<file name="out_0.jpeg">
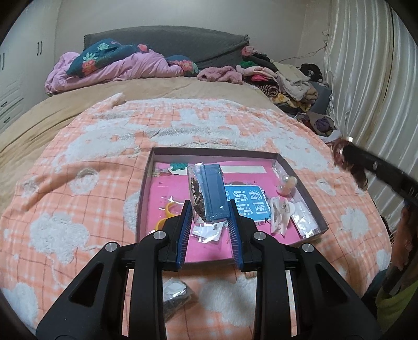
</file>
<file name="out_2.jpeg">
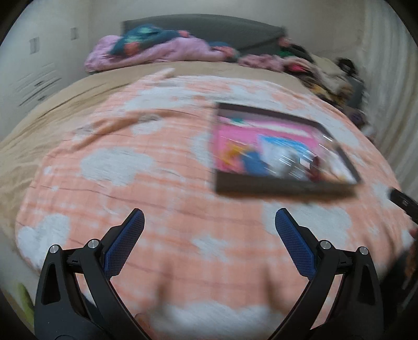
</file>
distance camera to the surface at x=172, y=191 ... 21.1 centimeters
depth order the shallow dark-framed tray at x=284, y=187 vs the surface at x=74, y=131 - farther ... the surface at x=74, y=131
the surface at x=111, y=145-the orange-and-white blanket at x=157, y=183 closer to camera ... the orange-and-white blanket at x=157, y=183
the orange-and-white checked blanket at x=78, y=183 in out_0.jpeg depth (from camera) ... 24.7 centimeters
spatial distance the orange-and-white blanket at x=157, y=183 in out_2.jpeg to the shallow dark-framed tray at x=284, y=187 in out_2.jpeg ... 18.0 centimeters
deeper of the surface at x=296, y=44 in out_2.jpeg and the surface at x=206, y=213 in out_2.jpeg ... the surface at x=296, y=44 in out_2.jpeg
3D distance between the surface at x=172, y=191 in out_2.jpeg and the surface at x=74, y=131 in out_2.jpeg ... 31.7 centimeters
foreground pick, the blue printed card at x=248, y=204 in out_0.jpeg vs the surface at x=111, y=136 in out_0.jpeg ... the blue printed card at x=248, y=204 in out_0.jpeg
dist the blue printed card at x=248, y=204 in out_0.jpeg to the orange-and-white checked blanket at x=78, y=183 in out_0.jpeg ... 34.0 centimeters
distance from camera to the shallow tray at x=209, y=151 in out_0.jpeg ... 34.5 centimeters
